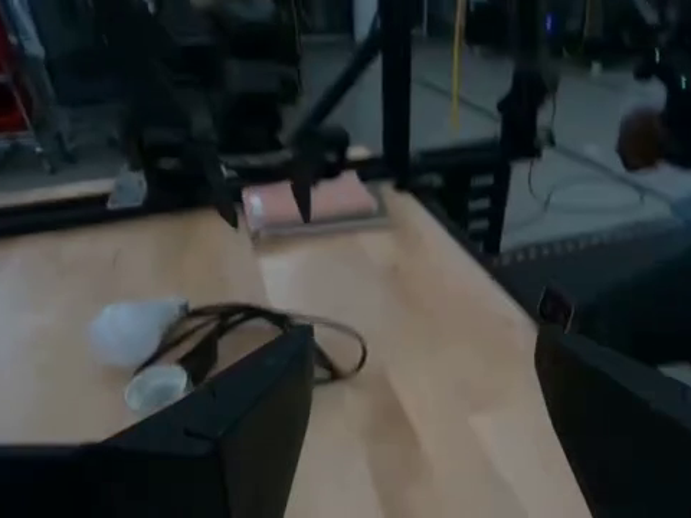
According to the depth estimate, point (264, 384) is seven centimetres from the camera.
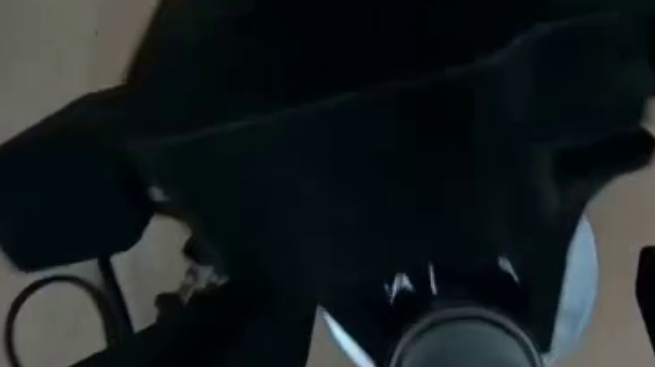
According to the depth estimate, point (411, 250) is seven centimetres from the camera.
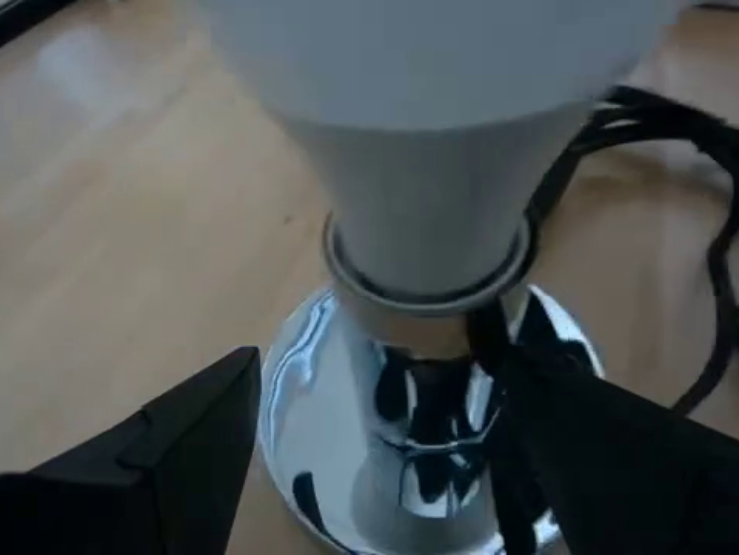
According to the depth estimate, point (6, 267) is twenty-one centimetres from the camera.
